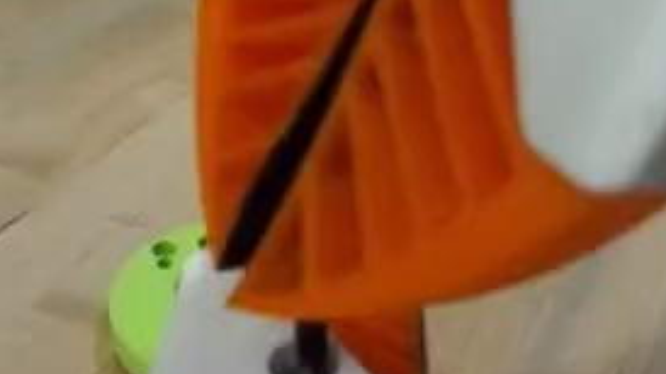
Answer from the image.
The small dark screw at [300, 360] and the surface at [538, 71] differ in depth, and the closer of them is the surface at [538, 71].
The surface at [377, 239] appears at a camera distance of 124 millimeters.
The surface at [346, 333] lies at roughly 167 millimeters from the camera.
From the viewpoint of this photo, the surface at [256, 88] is 149 millimeters away.
